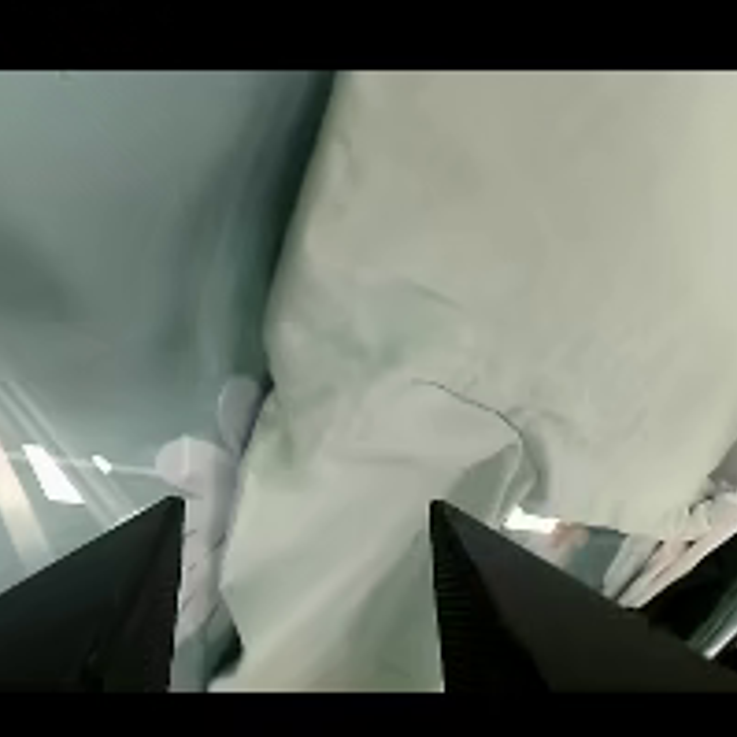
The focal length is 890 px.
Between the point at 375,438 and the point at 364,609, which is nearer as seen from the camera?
the point at 375,438

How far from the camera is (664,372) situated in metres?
0.47

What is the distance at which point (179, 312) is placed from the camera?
191mm

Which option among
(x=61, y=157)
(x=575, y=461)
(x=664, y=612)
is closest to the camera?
(x=61, y=157)

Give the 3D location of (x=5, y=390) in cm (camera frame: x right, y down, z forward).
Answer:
(-7.0, 0.4, 16.8)

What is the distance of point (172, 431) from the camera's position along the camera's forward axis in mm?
211

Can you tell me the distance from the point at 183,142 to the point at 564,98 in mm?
128

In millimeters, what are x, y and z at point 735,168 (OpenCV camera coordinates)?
(150, -82, 375)

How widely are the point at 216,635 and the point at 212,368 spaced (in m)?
0.12

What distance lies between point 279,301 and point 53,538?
76mm

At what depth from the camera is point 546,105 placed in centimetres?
24.8

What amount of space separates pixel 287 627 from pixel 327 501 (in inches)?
2.49

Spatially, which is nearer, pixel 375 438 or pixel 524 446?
pixel 375 438

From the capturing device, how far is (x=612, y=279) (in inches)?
13.88

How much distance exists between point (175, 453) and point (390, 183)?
84 mm

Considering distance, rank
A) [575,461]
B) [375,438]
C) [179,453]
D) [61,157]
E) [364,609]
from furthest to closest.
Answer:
[575,461] → [364,609] → [375,438] → [179,453] → [61,157]

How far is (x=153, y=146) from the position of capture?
16.3cm

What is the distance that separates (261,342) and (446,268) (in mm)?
69

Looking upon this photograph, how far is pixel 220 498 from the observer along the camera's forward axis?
241mm

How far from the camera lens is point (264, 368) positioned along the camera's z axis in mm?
222

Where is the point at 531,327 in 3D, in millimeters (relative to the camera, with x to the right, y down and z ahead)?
(59, -15, 325)

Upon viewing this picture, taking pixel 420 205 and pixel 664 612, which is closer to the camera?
pixel 420 205

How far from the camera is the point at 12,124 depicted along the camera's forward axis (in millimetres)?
141
